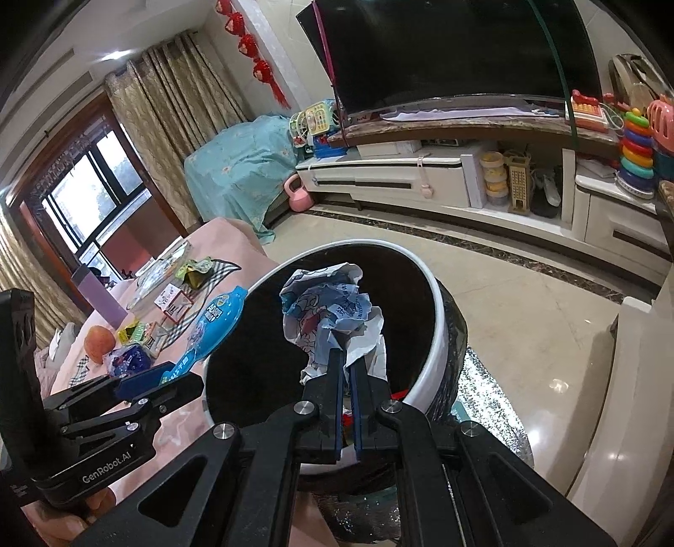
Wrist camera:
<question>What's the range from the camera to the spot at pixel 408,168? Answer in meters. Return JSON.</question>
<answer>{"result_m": 0.940}</answer>
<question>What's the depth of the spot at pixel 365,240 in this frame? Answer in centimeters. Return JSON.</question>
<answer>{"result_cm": 22.9}</answer>
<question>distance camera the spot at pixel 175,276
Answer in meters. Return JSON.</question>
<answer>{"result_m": 0.416}</answer>
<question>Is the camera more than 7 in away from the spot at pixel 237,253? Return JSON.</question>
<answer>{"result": true}</answer>
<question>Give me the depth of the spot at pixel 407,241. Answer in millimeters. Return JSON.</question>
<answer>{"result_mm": 1070}</answer>
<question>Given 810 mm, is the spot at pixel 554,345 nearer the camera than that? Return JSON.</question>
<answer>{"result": true}</answer>
